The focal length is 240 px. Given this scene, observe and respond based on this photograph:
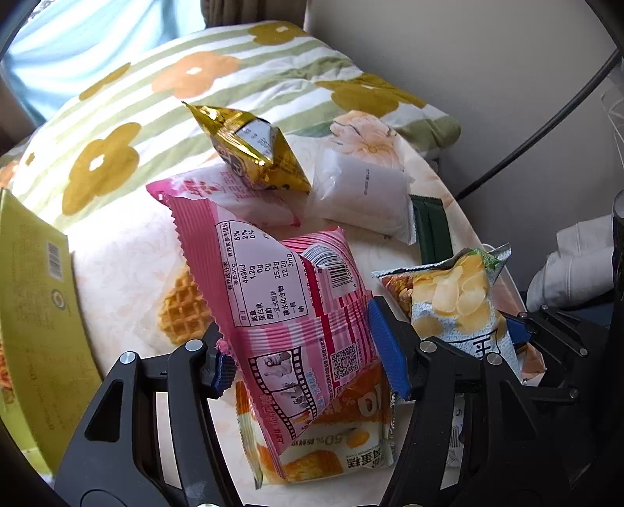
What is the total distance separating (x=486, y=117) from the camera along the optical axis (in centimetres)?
47.9

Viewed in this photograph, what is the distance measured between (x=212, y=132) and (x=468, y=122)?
2.376 feet

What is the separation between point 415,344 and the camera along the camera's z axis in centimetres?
7.6

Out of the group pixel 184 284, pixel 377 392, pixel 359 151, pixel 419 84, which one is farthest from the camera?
pixel 419 84

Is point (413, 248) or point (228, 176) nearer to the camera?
point (228, 176)

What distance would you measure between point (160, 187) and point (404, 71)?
844 mm

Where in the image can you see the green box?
[35, 312]

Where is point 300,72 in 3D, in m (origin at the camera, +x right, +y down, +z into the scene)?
(-0.035, -0.498, 0.595)

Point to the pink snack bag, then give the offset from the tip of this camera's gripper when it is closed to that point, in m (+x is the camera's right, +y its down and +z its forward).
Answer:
(288, 312), offset (-0.008, -0.008, -0.046)

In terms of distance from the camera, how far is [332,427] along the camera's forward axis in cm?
11.4

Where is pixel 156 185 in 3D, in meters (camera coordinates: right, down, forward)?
(-0.128, -0.044, 0.164)

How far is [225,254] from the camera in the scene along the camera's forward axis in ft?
0.266

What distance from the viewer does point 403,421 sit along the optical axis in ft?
0.521

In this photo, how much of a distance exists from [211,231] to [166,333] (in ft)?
0.435

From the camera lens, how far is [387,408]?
0.445 feet

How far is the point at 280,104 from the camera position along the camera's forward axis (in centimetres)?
49.7

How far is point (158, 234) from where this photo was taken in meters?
0.201

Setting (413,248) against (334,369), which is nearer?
(334,369)

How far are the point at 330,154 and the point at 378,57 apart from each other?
79.5cm

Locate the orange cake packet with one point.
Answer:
(332,449)
